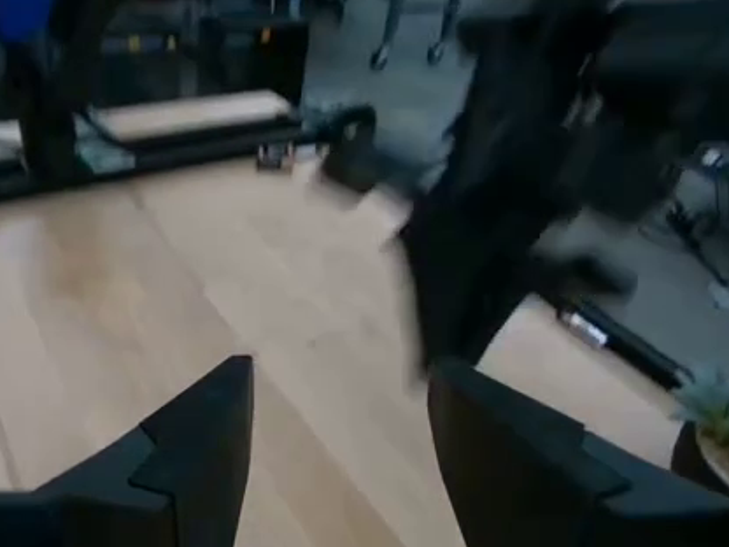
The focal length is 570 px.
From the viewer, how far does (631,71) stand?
28.3 cm

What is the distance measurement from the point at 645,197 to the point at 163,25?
8.143 ft

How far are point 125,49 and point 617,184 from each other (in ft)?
7.69

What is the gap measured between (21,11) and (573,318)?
251.5 cm

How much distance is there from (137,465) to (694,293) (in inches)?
103.13

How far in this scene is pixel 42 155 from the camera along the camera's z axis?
552 mm

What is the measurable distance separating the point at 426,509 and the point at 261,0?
3389 mm

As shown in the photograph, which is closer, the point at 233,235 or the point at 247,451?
the point at 247,451

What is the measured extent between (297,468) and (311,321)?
0.494ft

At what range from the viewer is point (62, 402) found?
0.38 metres

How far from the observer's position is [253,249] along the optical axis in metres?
0.57

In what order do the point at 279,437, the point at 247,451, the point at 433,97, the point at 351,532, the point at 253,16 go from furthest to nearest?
the point at 433,97
the point at 253,16
the point at 279,437
the point at 351,532
the point at 247,451

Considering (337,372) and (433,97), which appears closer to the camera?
(337,372)

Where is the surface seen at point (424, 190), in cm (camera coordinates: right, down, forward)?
(2.8, -4.1, 28.3)

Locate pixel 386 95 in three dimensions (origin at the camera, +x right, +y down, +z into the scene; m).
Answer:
(0.119, -1.062, 3.432)

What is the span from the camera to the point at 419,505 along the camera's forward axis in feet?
1.26

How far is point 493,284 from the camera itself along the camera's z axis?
0.29 metres

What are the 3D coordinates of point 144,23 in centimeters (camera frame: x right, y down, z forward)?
(-92.7, -105.4, 228.1)

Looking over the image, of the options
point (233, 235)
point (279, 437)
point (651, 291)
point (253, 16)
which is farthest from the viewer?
point (253, 16)

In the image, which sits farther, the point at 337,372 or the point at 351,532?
the point at 337,372

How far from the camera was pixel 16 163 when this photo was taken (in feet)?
1.88

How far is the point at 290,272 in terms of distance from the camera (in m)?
0.55

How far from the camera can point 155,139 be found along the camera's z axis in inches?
26.95
